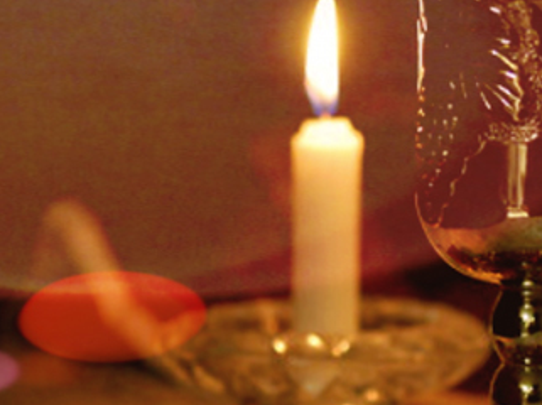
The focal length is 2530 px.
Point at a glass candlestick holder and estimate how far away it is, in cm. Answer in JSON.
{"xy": [326, 365], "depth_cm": 72.7}
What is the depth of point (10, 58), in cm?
99.6
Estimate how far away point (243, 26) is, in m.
1.000
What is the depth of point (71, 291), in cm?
97.3
